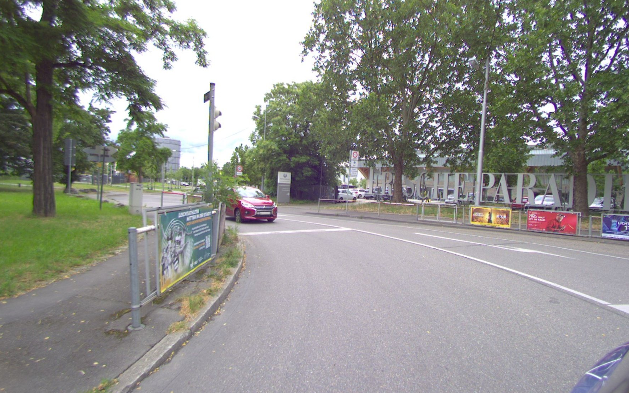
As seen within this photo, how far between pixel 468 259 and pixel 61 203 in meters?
14.5

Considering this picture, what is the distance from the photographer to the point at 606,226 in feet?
46.3

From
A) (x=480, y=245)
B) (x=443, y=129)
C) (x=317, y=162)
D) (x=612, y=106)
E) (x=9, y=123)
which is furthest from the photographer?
(x=317, y=162)

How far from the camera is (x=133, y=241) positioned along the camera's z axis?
3.47 m

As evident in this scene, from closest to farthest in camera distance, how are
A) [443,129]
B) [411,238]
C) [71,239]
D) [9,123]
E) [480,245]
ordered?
[71,239] → [480,245] → [411,238] → [9,123] → [443,129]

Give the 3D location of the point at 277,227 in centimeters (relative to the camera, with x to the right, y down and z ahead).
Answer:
(-131, 106, 1256)

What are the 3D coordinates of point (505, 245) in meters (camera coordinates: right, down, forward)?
(5.23, 1.29, 9.72)

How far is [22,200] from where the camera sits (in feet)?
44.2

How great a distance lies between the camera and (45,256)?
528 cm

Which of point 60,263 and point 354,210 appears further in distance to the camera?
point 354,210

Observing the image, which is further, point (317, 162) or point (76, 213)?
point (317, 162)

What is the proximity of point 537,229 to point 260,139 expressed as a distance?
28.2 meters

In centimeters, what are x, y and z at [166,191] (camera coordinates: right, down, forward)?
(-707, -21, 1686)

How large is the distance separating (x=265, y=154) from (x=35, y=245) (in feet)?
96.3

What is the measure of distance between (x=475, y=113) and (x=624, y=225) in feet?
46.6

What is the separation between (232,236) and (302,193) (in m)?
33.8

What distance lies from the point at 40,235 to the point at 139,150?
174 feet

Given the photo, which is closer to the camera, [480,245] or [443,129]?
[480,245]

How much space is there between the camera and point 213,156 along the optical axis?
804 cm

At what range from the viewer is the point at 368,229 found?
41.1ft

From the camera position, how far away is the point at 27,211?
10307mm

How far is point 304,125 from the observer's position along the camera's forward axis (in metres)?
38.8

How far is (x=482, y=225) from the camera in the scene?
1757 cm
